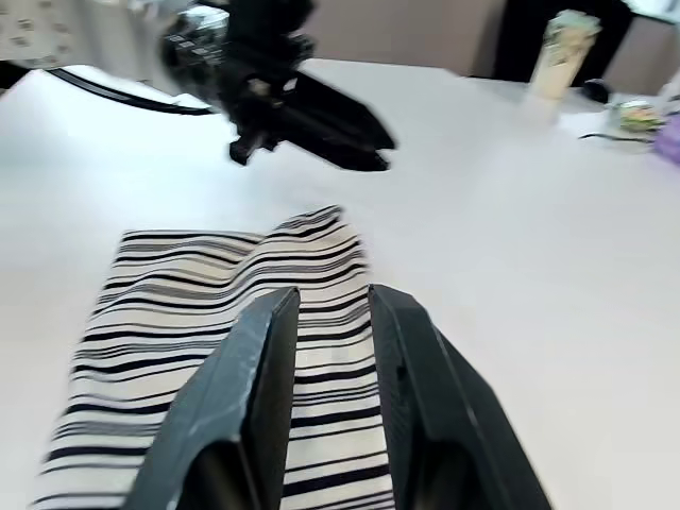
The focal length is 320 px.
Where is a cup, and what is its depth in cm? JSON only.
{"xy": [560, 48], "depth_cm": 64.9}
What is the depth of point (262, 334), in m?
0.069
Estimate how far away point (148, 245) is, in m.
0.234
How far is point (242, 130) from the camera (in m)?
0.219
